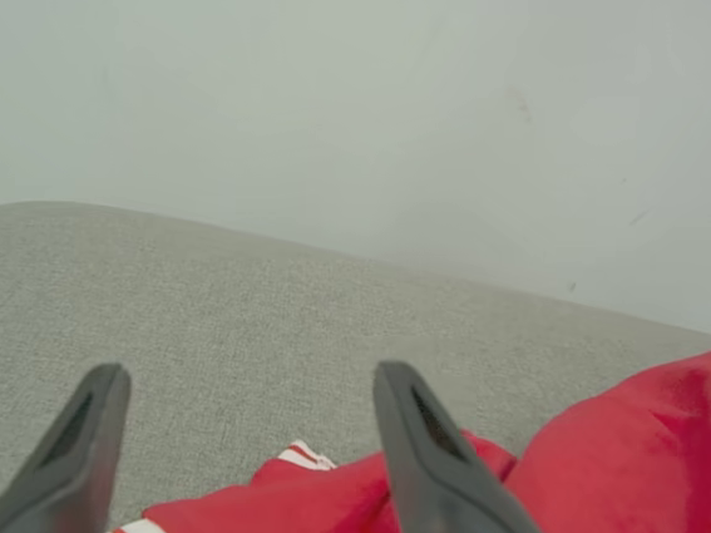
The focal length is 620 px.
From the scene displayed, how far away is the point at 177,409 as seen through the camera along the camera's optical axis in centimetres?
24.9

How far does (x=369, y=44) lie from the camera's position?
62.0 centimetres

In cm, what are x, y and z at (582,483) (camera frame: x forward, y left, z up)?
(19.9, -6.7, -6.5)

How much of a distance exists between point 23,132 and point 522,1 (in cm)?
52.9

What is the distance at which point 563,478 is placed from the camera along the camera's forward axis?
0.652 feet

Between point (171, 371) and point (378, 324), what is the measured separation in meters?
0.122

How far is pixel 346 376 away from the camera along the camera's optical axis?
29.3cm

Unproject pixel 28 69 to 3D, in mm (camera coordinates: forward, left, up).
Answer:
(620, 347, 213)

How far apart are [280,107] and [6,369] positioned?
1.486 feet

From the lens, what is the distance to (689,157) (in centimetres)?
68.2

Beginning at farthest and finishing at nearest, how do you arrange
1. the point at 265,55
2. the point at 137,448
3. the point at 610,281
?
the point at 610,281, the point at 265,55, the point at 137,448

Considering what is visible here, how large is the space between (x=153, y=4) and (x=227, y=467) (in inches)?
20.47

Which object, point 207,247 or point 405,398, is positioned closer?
point 405,398

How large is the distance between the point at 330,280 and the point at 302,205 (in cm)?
31.8

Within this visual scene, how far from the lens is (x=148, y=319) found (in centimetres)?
30.4

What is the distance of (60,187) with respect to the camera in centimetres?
68.4

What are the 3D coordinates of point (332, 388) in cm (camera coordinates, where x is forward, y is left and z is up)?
(28.4, 1.0, -5.5)

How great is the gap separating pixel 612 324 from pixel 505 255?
0.303m

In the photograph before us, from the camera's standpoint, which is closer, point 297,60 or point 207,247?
point 207,247

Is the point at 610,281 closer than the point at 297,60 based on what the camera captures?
No

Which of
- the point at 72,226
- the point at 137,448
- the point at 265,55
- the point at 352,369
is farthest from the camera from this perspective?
the point at 265,55

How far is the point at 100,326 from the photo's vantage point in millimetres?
291

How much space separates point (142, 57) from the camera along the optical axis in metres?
0.619
